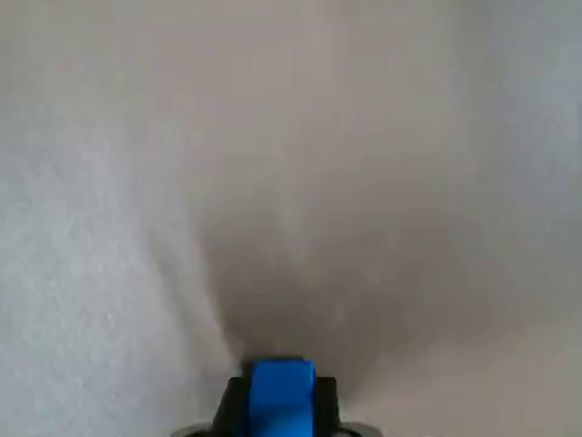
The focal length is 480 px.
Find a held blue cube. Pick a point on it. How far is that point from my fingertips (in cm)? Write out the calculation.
Where the fingertips would meet: pixel (286, 398), depth ≈ 15.6 cm
Held blue cube: pixel (281, 400), depth ≈ 13.5 cm
Ahead = object depth − fingertip depth = 13.5 − 15.6 = -2.1 cm
Right of the fingertips ≈ 0.0 cm
Down from the fingertips ≈ -0.7 cm
Distance = √(ahead² + right² + down²) = √((-2.1)² + 0.0² + (-0.7)²) = 2.2 cm
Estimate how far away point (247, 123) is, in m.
0.14
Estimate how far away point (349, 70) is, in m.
0.14
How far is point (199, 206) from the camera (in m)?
0.14
